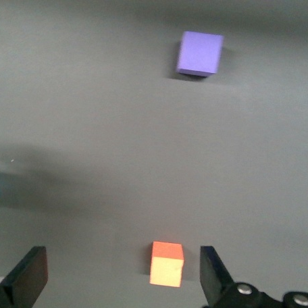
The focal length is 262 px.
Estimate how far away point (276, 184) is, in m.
0.530
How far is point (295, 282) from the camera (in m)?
0.571
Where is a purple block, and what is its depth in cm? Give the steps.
Location: (200, 53)
Edges: (179, 51), (219, 57)
Span in the image = √((219 - 179)² + (57 - 51)²) = 40 px
True span ≈ 6.8 cm
Depth = focal length · true span / span in the image = 262 · 6.8 / 40 = 44.5 cm
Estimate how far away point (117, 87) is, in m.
0.515
